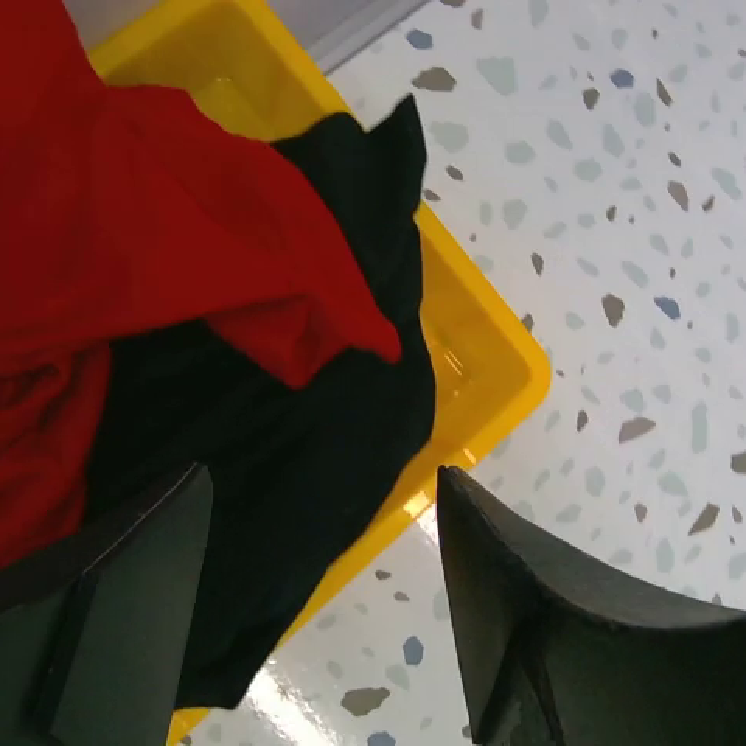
Is the yellow bin at (x=226, y=50) located up or down from the red cloth at (x=42, y=213), as seen in the picture?
=> Up
compared to the yellow bin at (x=226, y=50), is the red cloth at (x=42, y=213) closer to or farther from the camera?
=> Closer
Which way does the yellow bin at (x=226, y=50) need to move, left or right, to be horizontally centred in the photo?
=> Right
From the camera's view, does the gripper sit left or right of the red cloth at (x=42, y=213)?
=> Right
